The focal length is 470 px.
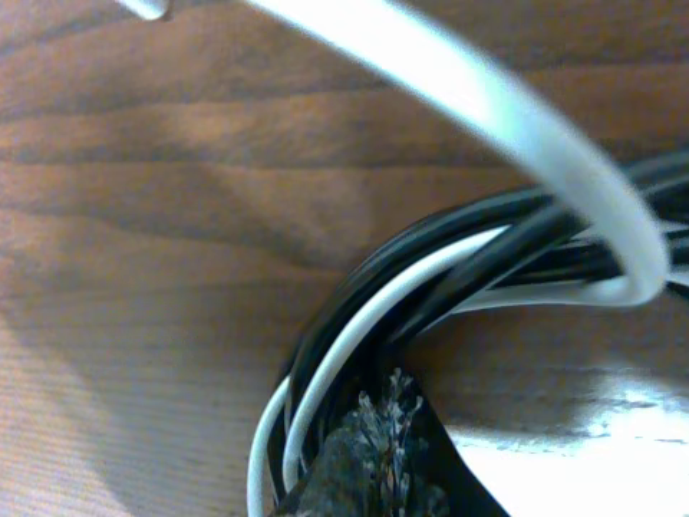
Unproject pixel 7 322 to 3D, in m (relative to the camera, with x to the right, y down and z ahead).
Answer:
(-0.105, 0.020, 0.153)

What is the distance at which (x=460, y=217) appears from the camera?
0.077m

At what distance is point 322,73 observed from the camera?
83 millimetres

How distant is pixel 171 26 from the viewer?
9.5 centimetres

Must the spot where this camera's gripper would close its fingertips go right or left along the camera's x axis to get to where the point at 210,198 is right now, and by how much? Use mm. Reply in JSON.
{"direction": "left", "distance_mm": 35}

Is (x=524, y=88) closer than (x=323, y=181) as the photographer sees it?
Yes

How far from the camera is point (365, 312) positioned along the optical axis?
3.34 inches

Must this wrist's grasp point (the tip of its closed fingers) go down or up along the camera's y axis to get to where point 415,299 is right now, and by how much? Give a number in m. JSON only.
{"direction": "up", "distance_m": 0.027}

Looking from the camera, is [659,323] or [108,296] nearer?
[659,323]

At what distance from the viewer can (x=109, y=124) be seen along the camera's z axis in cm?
11.0

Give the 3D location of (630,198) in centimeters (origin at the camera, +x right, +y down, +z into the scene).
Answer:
(4.0, -0.8, 6.3)

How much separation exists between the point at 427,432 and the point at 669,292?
0.141ft

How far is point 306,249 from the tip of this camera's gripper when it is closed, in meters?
0.039

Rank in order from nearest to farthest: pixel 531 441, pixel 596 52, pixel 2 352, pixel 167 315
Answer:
pixel 596 52 < pixel 531 441 < pixel 167 315 < pixel 2 352

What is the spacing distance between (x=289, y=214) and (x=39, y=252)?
0.277ft

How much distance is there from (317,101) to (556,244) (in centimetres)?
4.8

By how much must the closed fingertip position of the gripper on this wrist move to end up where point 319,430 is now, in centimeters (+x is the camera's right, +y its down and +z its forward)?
(-1.2, 0.1, 0.3)

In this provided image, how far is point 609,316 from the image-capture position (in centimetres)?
7.3

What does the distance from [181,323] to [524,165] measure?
88 mm

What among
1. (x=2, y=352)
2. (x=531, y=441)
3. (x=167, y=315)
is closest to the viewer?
(x=531, y=441)

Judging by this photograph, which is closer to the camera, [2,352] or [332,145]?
[332,145]

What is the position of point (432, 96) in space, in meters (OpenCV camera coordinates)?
(0.014, -0.026, 0.073)

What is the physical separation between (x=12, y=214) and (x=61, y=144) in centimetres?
3.3

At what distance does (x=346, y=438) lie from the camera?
69mm

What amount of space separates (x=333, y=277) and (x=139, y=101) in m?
0.058

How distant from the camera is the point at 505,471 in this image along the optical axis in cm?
8.9

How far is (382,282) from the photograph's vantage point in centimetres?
8.5
